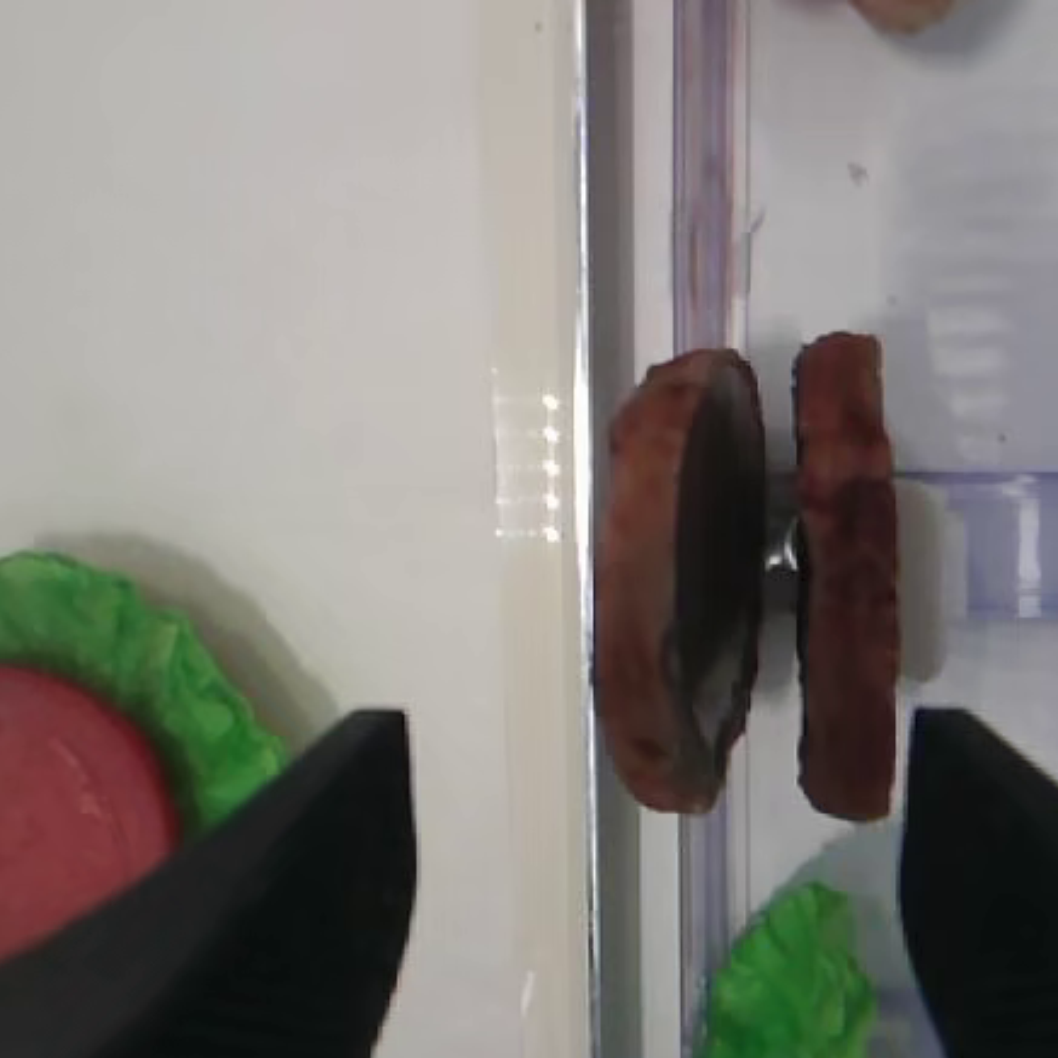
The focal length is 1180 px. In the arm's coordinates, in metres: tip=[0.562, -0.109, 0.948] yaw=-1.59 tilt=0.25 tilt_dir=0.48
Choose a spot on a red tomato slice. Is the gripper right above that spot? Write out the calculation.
Red tomato slice: at (27, 805)
Where the gripper would land: (713, 612)
Offset right in the image ≈ -0.157 m
Offset up in the image ≈ -0.059 m
Image right, in the arm's axes = (cos(yaw), sin(yaw)) = (cos(-1.59), sin(-1.59)) = (-0.019, -1.000)
Image up, in the arm's axes = (-sin(yaw), cos(yaw)) = (1.000, -0.019)
Move = offset right × image right + offset up × image up = -0.157 × (-0.019, -1.000) + (-0.059) × (1.000, -0.019) = (-0.056, 0.158) m
Target = tip + move = (0.562, -0.109) + (-0.056, 0.158) = (0.506, 0.049) m
Distance to move = √((-0.056)² + 0.158²) = 0.168 m
Lined up (within 0.02 m)? 0.168 ≥ 0.02, so no
